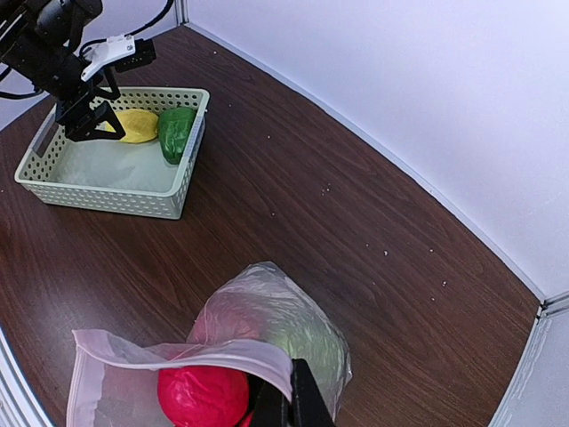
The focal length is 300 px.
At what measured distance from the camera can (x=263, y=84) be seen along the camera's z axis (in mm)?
597

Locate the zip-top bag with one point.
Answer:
(267, 325)

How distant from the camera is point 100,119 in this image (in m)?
0.299

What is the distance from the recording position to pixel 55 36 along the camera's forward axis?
8.05 inches

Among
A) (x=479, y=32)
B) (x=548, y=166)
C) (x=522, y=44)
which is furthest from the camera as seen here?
(x=548, y=166)

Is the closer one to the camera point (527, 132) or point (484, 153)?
point (527, 132)

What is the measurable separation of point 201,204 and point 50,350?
1.068ft

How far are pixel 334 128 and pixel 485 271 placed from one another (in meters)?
0.385

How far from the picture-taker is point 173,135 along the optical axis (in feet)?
1.409

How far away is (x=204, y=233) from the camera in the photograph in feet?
1.386

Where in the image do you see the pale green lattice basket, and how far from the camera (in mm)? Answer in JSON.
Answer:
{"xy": [107, 191], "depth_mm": 349}

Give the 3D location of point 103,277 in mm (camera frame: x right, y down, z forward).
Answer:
(-265, 94, 368)

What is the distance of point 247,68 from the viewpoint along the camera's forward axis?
0.619 metres

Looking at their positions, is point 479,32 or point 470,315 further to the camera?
point 470,315

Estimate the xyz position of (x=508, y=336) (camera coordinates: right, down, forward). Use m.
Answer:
(0.378, 0.214, 0.391)

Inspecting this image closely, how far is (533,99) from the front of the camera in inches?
11.89

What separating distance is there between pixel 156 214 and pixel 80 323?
197mm

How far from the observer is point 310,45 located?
525mm

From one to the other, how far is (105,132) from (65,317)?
26.7cm
